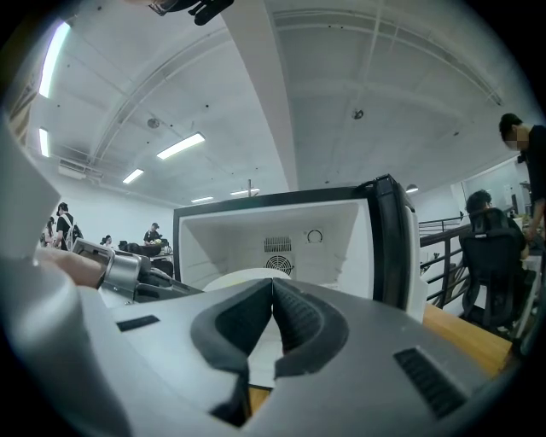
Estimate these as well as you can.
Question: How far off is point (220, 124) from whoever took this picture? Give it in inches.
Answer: 91.5 in

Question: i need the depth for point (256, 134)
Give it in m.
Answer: 2.783 m

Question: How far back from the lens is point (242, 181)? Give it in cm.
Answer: 503.5 cm

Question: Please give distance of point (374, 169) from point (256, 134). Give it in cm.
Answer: 411.7 cm

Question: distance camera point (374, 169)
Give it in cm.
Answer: 375.6 cm

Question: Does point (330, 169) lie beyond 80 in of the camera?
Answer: yes

